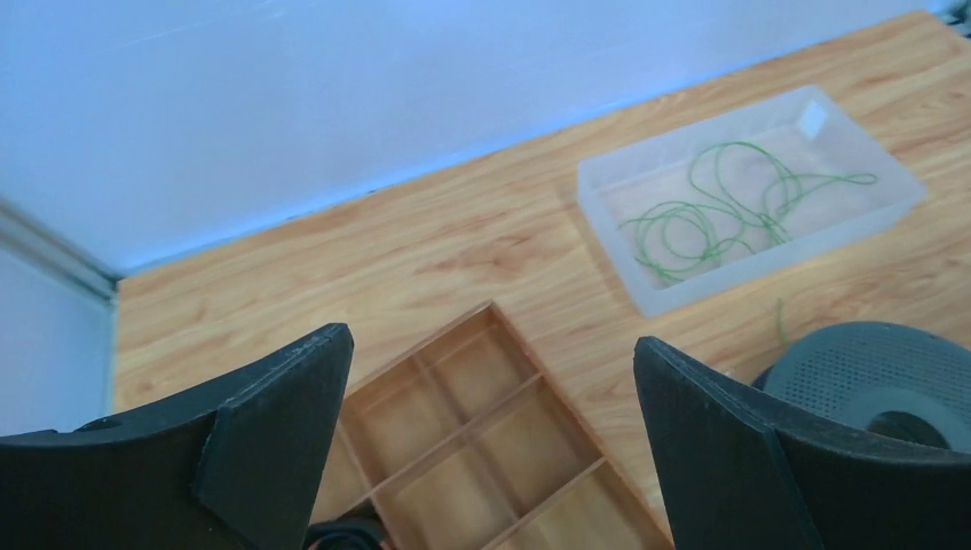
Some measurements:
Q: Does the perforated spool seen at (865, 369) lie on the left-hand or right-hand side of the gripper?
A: right
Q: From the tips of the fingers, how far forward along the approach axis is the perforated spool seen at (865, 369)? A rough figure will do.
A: roughly 11 cm
